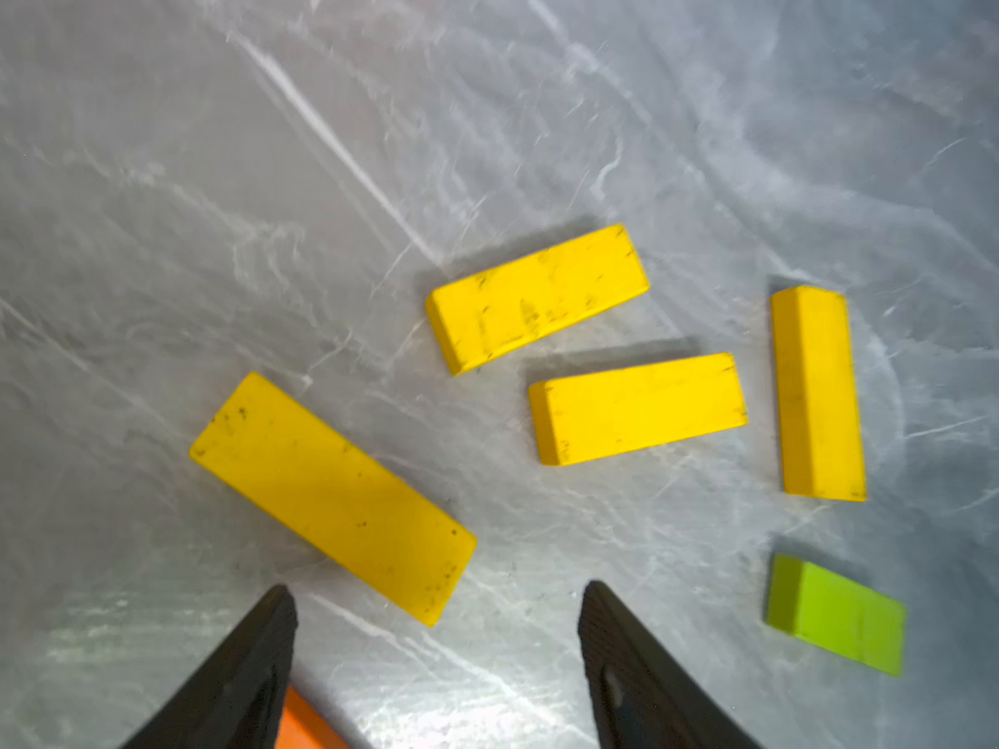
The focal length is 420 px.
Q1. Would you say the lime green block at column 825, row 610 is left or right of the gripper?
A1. right

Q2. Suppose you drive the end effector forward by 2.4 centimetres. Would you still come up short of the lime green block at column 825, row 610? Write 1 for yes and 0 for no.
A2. 1

